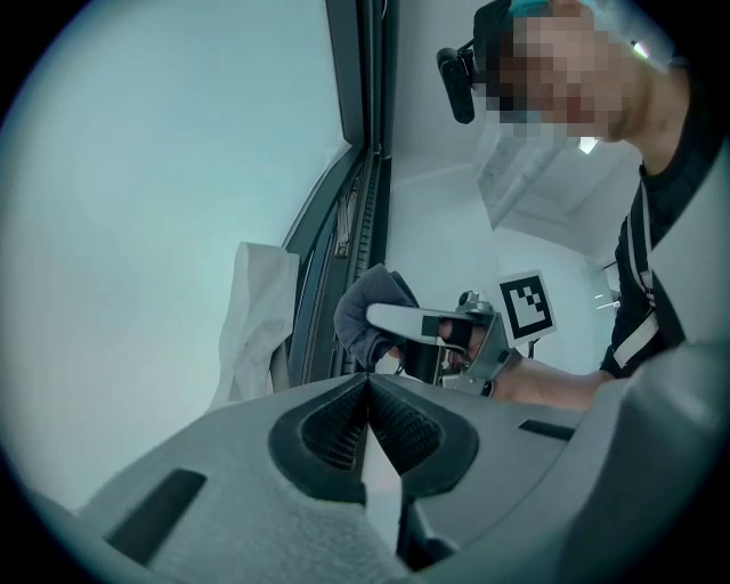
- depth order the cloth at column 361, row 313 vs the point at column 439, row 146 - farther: the point at column 439, row 146
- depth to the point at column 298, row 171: 260 millimeters
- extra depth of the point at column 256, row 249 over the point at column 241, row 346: 31 millimeters
